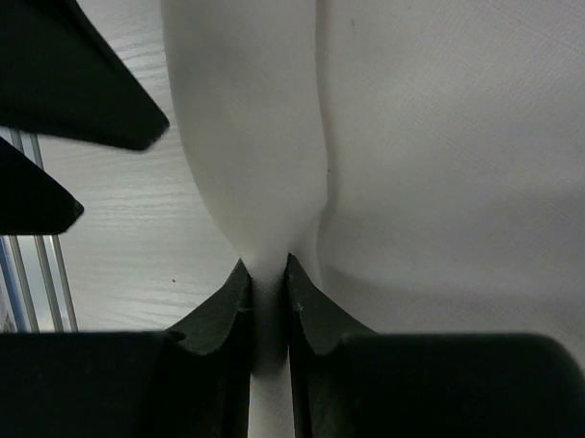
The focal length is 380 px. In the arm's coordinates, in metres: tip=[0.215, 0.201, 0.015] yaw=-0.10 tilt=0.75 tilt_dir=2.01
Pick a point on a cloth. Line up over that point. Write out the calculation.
Cloth: pixel (386, 134)
Going straight down, the gripper lands at: (282, 259)
Offset right in the image ≈ 0.040 m
Offset up in the image ≈ 0.052 m
Image right, in the arm's axes = (cos(yaw), sin(yaw)) = (cos(-0.10), sin(-0.10)) = (0.995, -0.100)
Image up, in the arm's axes = (-sin(yaw), cos(yaw)) = (0.100, 0.995)
Move = offset right × image right + offset up × image up = 0.040 × (0.995, -0.100) + 0.052 × (0.100, 0.995) = (0.045, 0.048) m
New position = tip + move = (0.215, 0.201) + (0.045, 0.048) = (0.260, 0.249) m
Length of the move = √(0.045² + 0.048²) = 0.066 m
Lined up before the move (within 0.02 m)? 0.066 ≥ 0.02, so no
